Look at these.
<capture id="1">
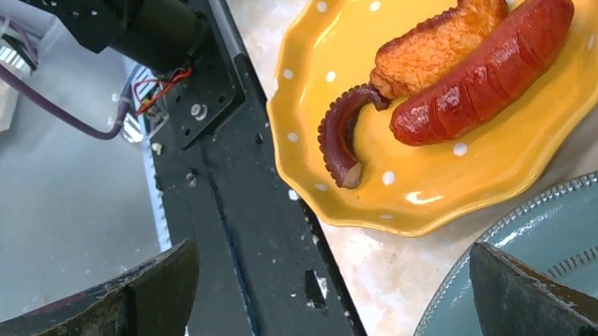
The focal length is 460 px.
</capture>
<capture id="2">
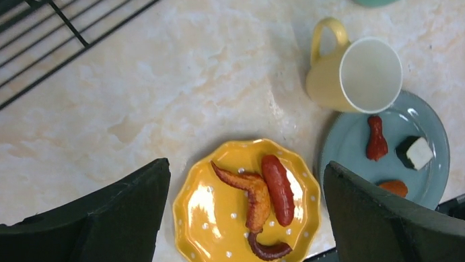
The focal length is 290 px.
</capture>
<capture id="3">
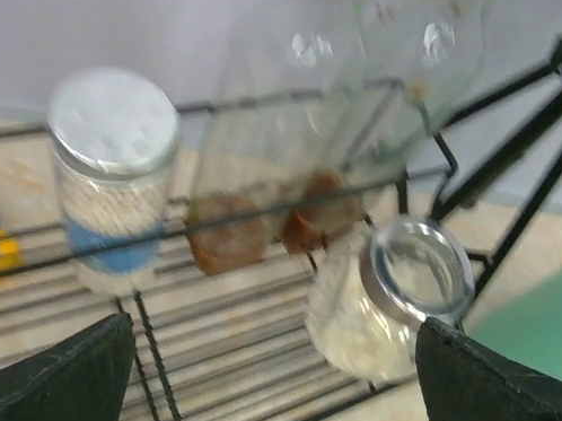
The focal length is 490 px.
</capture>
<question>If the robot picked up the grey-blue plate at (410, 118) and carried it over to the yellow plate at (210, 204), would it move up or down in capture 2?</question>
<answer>Down.</answer>
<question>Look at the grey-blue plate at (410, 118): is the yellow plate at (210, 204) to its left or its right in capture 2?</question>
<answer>Left.</answer>
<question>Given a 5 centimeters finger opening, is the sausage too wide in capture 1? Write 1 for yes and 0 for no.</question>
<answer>0</answer>
